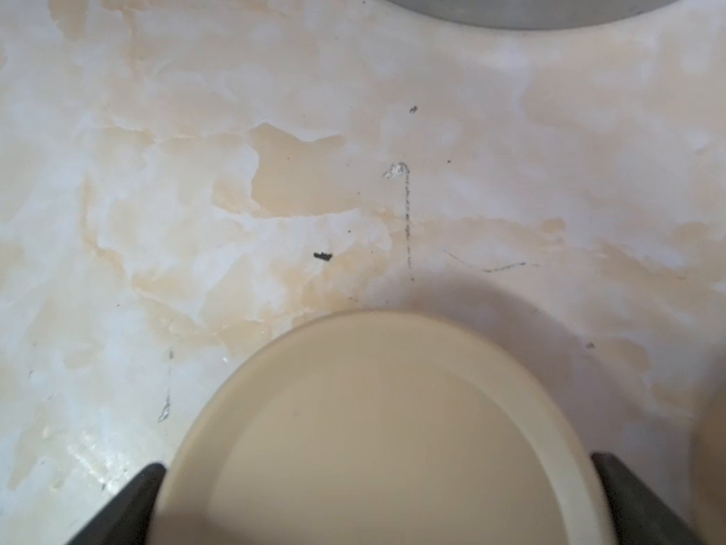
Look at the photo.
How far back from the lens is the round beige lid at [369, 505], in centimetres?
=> 7.9 cm
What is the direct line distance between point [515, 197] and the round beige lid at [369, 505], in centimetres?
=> 9.4 cm
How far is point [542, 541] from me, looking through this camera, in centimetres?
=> 7.5 cm
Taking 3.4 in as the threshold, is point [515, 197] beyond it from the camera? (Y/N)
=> Y
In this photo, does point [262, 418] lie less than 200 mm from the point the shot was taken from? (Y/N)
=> Y
